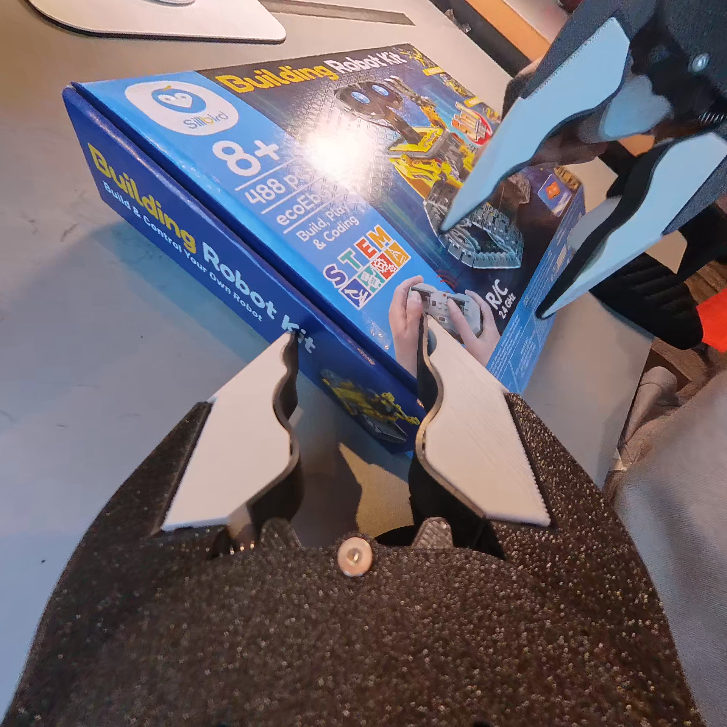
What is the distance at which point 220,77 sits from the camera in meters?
0.164

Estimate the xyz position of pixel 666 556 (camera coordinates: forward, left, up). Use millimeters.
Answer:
(185, -184, -117)

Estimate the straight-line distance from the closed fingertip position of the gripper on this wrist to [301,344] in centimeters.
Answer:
3.2

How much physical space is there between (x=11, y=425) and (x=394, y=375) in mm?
164

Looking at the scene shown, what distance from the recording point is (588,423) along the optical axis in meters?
0.255

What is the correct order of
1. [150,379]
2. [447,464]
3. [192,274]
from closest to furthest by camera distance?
[447,464] < [150,379] < [192,274]

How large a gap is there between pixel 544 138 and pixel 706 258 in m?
1.068

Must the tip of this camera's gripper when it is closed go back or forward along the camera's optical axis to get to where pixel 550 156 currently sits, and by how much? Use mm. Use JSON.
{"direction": "forward", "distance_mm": 40}

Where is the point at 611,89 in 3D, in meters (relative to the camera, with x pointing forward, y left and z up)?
(0.136, -0.110, 0.122)

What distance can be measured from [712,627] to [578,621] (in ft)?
0.702

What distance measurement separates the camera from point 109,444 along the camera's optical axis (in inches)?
5.44

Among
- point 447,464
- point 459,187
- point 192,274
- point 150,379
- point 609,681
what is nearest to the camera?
point 609,681

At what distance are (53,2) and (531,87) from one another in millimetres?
361

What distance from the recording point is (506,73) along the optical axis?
0.580 m

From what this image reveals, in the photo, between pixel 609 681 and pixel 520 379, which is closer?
pixel 609 681

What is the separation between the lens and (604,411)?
26.8 centimetres

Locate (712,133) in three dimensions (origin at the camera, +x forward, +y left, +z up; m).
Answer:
(0.137, -0.156, 0.103)

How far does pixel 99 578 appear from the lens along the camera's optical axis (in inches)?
2.07

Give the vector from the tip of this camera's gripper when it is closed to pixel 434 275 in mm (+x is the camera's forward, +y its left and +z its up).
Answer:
(10, -38, 33)

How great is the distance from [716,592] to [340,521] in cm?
20.5

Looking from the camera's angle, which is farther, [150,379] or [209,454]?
[150,379]

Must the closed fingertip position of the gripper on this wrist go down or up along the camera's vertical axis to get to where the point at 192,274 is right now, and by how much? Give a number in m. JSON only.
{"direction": "up", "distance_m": 0.037}

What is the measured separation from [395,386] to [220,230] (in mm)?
103

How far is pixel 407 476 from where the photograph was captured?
18.1cm

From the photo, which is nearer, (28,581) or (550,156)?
(28,581)

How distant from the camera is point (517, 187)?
236 millimetres

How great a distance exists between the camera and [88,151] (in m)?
0.150
